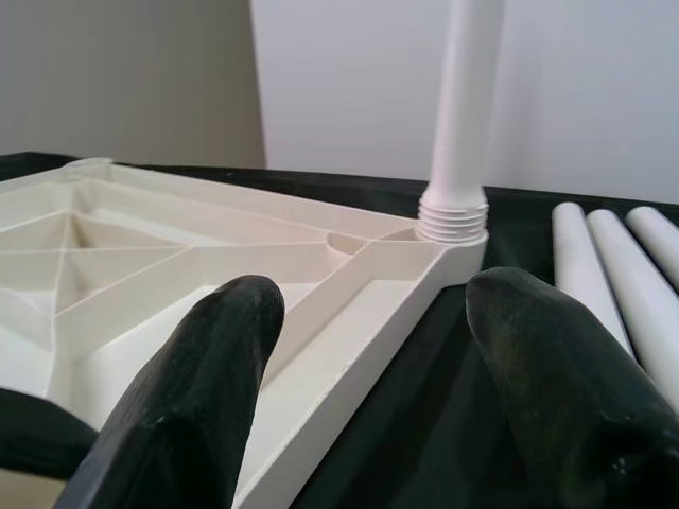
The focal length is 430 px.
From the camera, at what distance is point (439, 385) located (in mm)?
226

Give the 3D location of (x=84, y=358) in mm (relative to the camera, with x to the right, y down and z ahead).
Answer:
(-143, 61, 237)

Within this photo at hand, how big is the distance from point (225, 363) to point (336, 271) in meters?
0.210

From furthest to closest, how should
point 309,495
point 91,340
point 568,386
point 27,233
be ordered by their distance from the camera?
point 27,233
point 91,340
point 309,495
point 568,386

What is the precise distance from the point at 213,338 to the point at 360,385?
154mm

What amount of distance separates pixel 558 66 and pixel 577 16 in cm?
4.1

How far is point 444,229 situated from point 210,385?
25.8cm

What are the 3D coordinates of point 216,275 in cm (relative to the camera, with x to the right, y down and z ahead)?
(-8.9, 1.8, 30.7)

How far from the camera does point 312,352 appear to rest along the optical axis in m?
0.239

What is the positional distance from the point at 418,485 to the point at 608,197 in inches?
13.99

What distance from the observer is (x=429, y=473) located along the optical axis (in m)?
0.177

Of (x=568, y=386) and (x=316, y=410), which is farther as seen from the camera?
(x=316, y=410)

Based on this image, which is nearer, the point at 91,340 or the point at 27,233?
the point at 91,340

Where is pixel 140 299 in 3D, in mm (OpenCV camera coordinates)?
(-128, 32, 273)

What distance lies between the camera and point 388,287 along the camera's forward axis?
0.990 ft

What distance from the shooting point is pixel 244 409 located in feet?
0.232

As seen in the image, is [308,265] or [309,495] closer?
[309,495]

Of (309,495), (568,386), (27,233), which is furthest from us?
(27,233)

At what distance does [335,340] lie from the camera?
251mm

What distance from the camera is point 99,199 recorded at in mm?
453

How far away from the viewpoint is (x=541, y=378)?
68 millimetres

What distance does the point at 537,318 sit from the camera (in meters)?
0.073

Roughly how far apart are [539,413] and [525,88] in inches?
16.02
